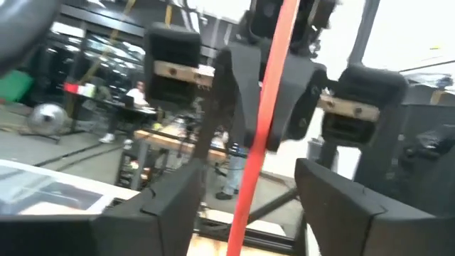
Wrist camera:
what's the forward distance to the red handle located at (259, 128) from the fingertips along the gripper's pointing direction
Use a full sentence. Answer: The gripper's remaining advance to be level with the red handle located at (259, 128) is 1.7 centimeters.
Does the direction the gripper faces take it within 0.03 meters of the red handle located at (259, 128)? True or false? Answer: true
